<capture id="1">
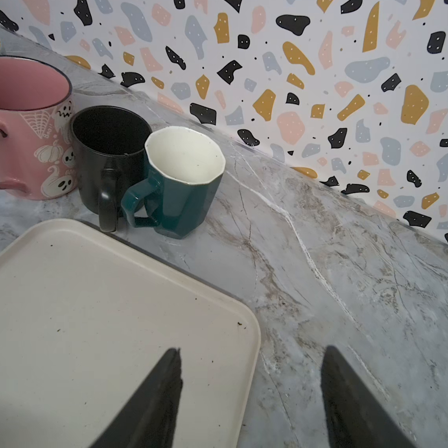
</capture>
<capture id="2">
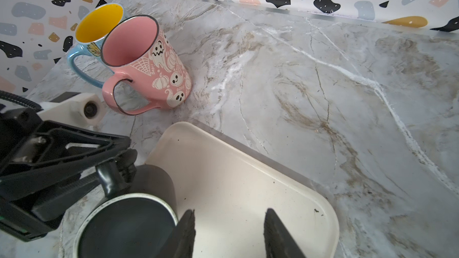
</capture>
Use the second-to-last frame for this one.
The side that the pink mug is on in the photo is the left.
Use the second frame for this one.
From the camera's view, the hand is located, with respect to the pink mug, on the right.
